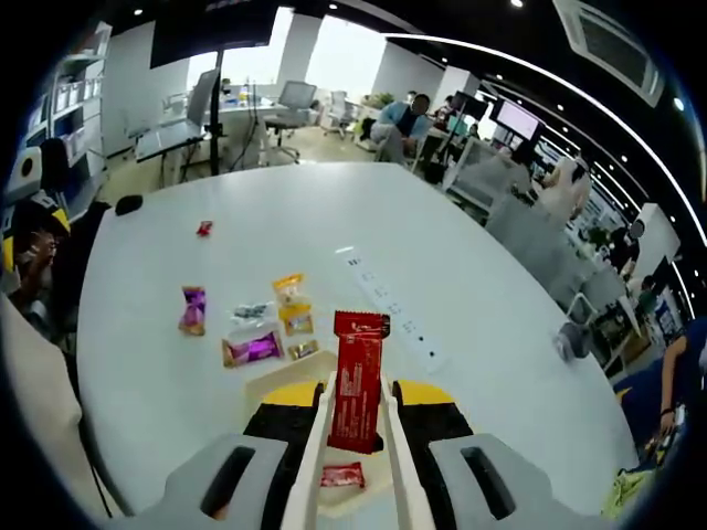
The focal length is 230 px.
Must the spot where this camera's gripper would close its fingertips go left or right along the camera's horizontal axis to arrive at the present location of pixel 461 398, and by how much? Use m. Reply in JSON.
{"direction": "right", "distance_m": 0.158}

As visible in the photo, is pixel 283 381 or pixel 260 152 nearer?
pixel 283 381

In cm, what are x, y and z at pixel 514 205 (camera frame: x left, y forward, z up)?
(-63.2, 76.3, 26.9)

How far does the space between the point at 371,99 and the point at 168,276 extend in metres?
4.194

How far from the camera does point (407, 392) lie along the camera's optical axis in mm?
87

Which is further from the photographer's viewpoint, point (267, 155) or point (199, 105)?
point (267, 155)

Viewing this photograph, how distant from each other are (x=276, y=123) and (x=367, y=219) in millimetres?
2279

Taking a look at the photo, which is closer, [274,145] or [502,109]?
[502,109]

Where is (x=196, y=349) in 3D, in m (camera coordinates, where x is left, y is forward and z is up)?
(0.230, 0.263, -0.110)

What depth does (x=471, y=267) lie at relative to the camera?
57.6cm

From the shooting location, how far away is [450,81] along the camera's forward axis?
410.0 cm

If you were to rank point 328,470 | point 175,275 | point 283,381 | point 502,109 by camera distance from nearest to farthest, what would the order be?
point 328,470 < point 283,381 < point 175,275 < point 502,109

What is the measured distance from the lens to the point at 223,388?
0.243 m

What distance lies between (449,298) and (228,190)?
0.620 metres

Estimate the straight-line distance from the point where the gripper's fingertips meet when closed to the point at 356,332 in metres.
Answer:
0.027

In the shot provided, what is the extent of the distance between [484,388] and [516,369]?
11.5 centimetres

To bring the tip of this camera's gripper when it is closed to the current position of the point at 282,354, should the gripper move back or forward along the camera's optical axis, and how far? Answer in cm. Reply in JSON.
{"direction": "forward", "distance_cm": 17.2}

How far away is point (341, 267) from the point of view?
449mm

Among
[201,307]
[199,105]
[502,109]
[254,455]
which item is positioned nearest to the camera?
[254,455]

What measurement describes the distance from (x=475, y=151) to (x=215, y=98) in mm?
1809

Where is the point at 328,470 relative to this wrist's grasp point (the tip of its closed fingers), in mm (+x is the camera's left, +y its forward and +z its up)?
(44, 67, -172)

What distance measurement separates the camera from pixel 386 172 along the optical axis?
2.906 ft

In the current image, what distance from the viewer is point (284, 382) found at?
26.4 centimetres

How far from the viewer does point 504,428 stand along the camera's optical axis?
28.1 centimetres

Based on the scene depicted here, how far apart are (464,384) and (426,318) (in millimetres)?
143

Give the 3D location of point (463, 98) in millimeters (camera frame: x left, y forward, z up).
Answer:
(-1630, 2584, 2677)

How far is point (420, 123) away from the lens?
6.941 feet
